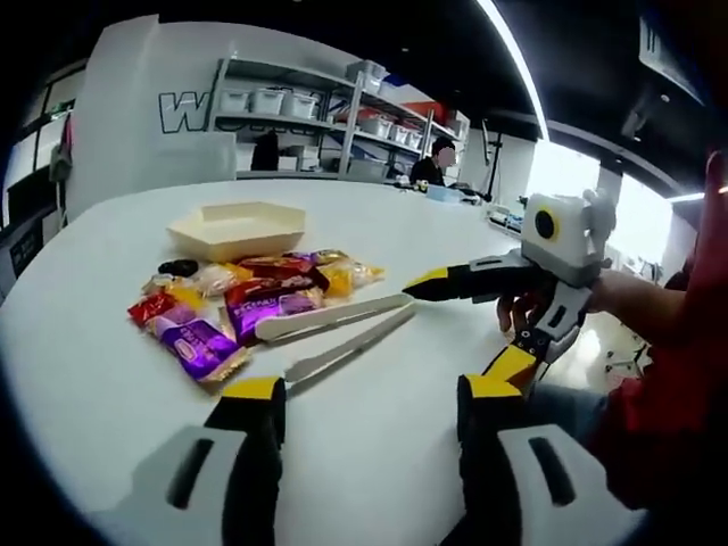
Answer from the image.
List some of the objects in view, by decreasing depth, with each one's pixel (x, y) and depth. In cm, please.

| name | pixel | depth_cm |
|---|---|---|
| white storage bin | [414, 138] | 306.3 |
| white storage bin | [397, 133] | 278.7 |
| white storage bin | [378, 126] | 259.4 |
| white storage bin | [372, 170] | 233.7 |
| white storage bin | [374, 73] | 209.6 |
| white storage bin | [294, 105] | 173.9 |
| white storage bin | [263, 101] | 155.3 |
| metal storage shelf | [248, 116] | 152.7 |
| white storage bin | [232, 100] | 141.1 |
| beige hexagonal tray | [224, 232] | 31.5 |
| red candy packet | [265, 267] | 22.9 |
| purple candy packet | [243, 317] | 15.4 |
| purple candy packet | [206, 354] | 11.6 |

